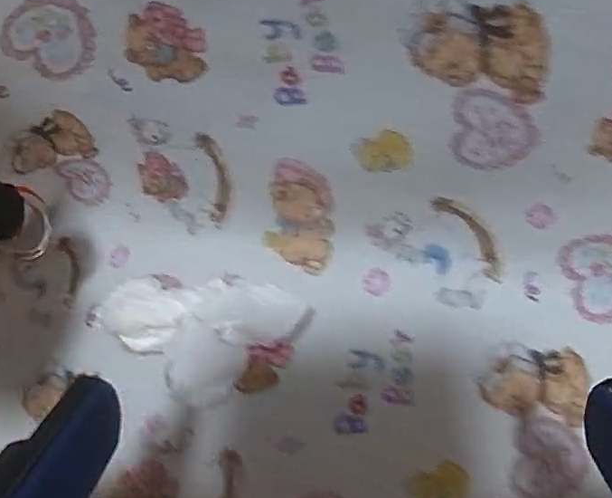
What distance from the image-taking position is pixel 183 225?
0.728ft

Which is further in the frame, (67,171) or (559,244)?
(67,171)

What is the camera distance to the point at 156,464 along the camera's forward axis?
0.553 feet

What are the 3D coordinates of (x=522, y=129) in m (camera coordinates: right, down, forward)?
(0.061, -0.034, 0.146)

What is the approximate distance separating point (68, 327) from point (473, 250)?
0.524 feet

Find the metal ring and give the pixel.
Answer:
(35, 235)

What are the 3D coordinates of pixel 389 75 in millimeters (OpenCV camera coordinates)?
(23, -49, 149)

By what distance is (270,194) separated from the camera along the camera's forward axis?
19.8cm

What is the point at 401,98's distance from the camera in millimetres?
153

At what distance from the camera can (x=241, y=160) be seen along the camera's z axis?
19.2cm

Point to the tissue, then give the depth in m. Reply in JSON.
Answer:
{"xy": [196, 326], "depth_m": 0.185}

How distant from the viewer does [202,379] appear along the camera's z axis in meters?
0.186

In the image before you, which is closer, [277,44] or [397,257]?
[277,44]

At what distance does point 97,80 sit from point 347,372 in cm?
13.5

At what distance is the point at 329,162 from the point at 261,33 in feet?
0.160

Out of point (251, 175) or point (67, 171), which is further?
point (67, 171)

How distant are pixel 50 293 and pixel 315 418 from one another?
129 millimetres

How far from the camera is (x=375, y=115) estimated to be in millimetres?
160

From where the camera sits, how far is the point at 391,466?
15.7 cm
